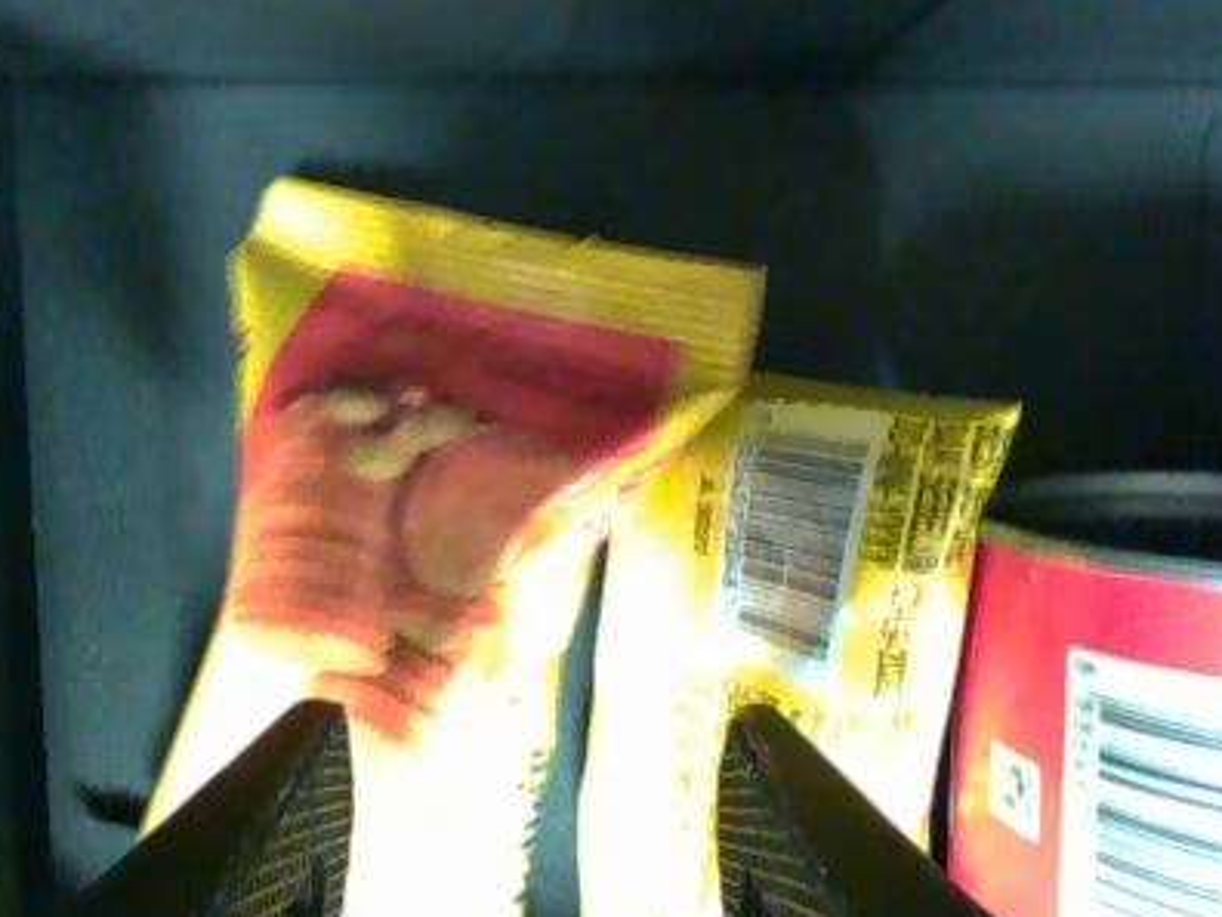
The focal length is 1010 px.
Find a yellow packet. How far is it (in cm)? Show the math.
Position in the image: (791, 541)
Opposite edges: (599, 653), (948, 695)
Size in the image = √((948 − 599)² + (695 − 653)²) = 352 px
Actual size ≈ 4.0 cm
Distance = focal length × actual size ÷ size in the image = 1010 × 4.0 ÷ 352 = 11.5 cm
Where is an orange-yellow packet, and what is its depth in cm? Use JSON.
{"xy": [492, 365], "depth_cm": 11.3}
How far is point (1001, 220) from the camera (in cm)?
14.8
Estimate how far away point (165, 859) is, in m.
0.063
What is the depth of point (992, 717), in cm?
10.6
